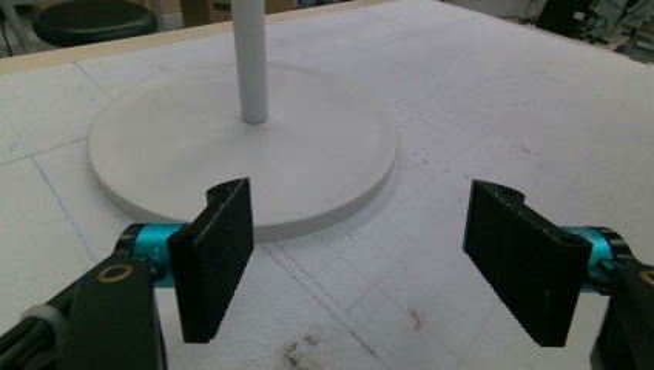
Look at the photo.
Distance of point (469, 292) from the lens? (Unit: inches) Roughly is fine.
Point (469, 292) sits about 7 in away.
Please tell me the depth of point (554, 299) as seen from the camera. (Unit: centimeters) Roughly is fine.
Its depth is about 7 cm.
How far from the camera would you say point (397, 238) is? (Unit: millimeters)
About 187 mm.
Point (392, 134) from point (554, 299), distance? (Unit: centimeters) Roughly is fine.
It's about 18 cm.
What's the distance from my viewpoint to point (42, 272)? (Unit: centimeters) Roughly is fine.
15 cm, roughly.
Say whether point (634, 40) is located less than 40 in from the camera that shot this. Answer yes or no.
No.
